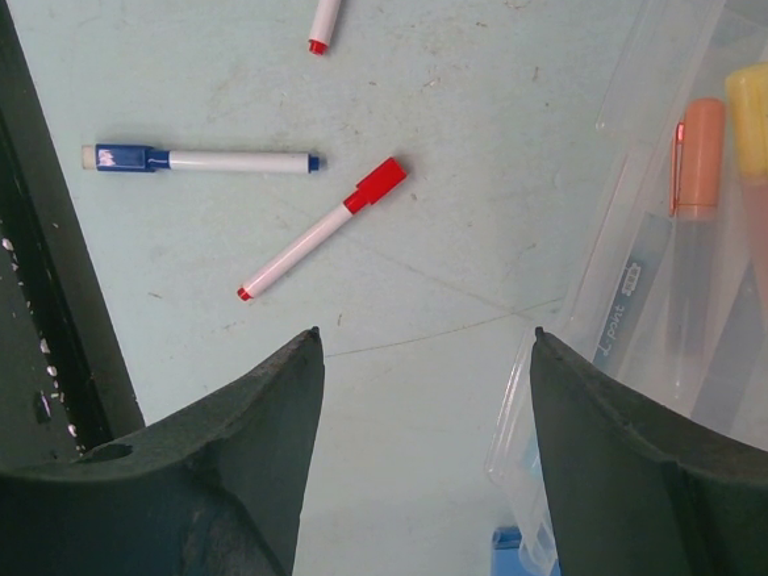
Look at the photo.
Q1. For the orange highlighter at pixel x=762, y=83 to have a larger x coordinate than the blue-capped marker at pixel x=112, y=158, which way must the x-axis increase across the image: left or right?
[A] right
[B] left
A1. [A] right

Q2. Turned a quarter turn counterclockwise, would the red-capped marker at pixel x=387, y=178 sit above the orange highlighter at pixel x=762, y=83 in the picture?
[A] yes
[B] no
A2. [B] no

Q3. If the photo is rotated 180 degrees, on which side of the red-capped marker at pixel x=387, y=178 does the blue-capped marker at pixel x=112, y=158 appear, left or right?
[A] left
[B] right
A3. [B] right

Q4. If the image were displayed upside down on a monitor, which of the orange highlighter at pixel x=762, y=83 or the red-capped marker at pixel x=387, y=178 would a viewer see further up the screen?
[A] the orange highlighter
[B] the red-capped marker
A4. [B] the red-capped marker

